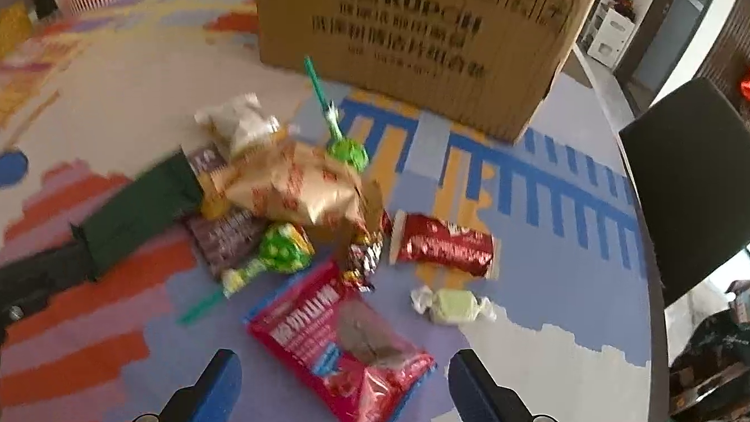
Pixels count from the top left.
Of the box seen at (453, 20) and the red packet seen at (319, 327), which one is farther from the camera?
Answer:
box
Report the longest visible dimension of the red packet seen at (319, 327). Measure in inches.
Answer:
3.0
